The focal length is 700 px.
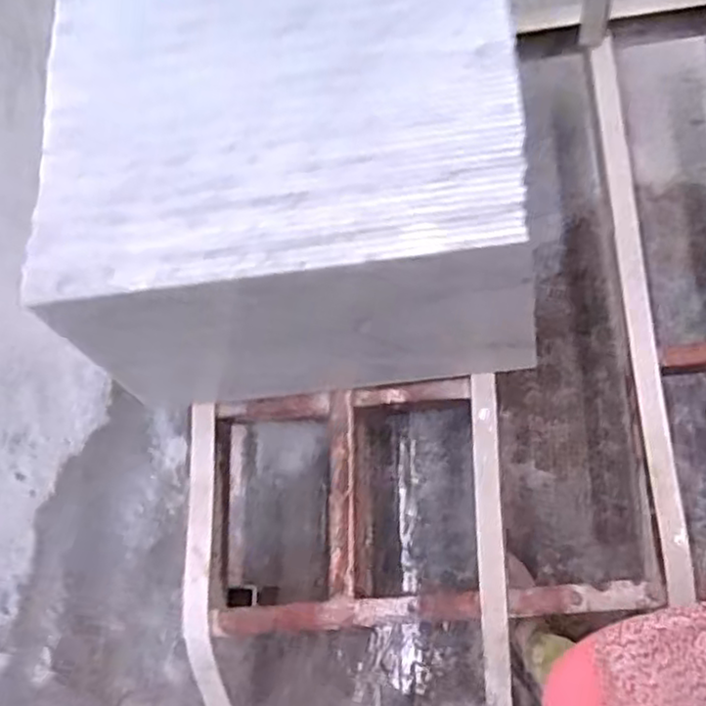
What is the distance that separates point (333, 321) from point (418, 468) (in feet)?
1.296

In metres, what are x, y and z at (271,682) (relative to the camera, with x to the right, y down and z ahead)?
(-0.120, 0.523, 1.119)

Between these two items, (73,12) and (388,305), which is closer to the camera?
(388,305)

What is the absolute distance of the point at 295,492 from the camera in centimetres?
124.3

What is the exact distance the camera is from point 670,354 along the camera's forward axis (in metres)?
1.022

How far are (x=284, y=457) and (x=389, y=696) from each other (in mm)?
431

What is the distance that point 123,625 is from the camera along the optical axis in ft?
3.823

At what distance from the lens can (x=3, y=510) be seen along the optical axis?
1.313m

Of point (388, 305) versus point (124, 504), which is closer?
point (388, 305)

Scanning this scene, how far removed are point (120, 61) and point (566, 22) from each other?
2.603 ft

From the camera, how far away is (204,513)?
1075mm

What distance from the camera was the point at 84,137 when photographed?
0.968 m

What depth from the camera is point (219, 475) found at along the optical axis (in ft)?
3.643

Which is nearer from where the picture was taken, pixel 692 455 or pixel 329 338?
pixel 329 338

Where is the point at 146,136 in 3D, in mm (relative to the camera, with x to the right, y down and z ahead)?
(-249, -270, 942)

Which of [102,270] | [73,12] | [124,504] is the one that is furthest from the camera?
[124,504]

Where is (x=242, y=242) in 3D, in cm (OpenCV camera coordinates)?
(-12.3, -12.9, 87.1)

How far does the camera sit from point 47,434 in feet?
4.403

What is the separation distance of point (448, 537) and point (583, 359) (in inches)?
15.77

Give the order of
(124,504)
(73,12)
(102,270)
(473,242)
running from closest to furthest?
(473,242) → (102,270) → (73,12) → (124,504)

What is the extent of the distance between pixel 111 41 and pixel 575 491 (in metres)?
0.949

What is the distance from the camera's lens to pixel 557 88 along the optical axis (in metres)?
1.403

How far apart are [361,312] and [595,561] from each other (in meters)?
0.576
